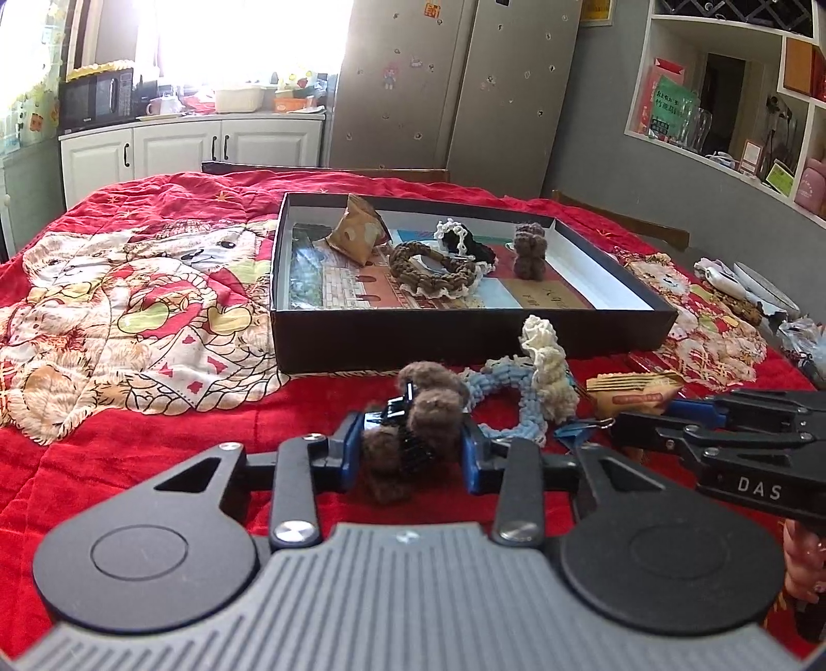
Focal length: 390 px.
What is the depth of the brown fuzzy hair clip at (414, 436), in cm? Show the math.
Physical size ≈ 3.2 cm
Endpoints: (380, 416), (455, 461)
Size in the image = √((455 - 380)² + (461 - 416)²) = 87 px
Distance = focal length × physical size / size in the image = 390 × 3.2 / 87 = 14.3 cm
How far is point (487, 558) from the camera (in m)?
0.05
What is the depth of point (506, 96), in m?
1.26
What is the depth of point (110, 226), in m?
0.32
